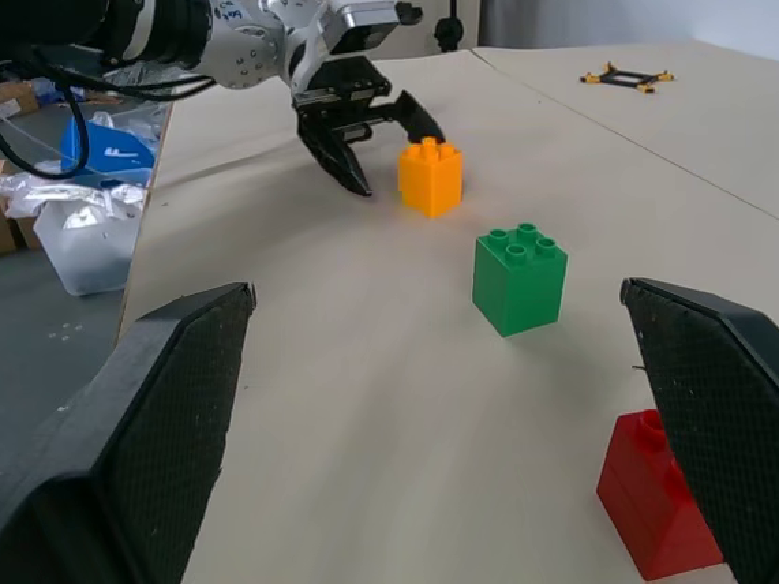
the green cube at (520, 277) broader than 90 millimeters no
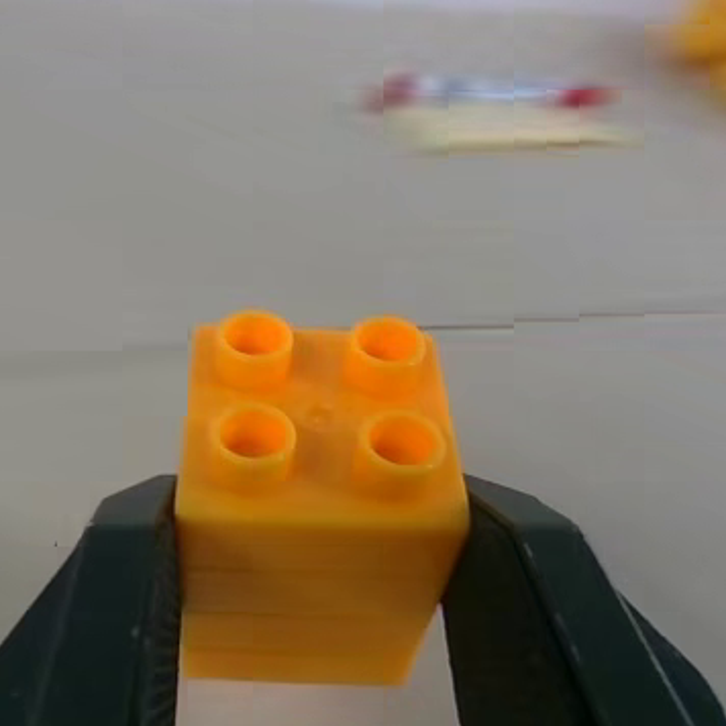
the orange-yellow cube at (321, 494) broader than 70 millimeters no
